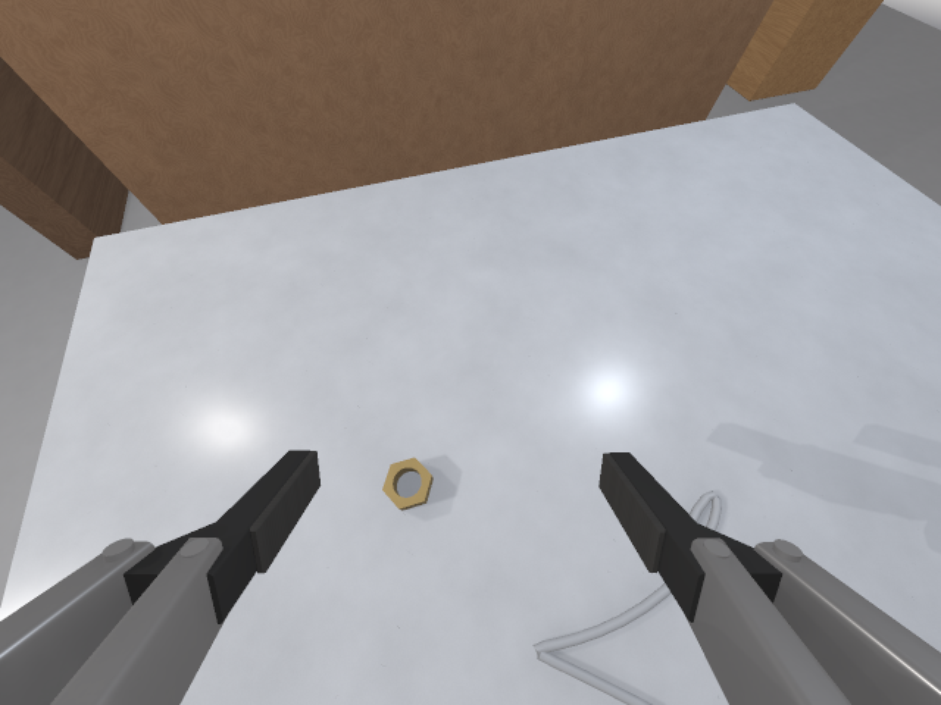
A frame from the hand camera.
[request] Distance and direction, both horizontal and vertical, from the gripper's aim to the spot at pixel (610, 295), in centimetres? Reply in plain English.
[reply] Go 15.3 cm to the right and 2.8 cm up.
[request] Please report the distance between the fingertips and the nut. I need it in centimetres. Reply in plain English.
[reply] Distance is 16.3 cm.
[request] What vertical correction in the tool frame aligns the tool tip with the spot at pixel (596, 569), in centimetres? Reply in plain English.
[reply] A correction of 14.5 cm down.
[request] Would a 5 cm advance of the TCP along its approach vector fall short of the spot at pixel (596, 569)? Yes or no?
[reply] yes
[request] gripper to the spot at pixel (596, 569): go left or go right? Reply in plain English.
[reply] The spot at pixel (596, 569)? right.
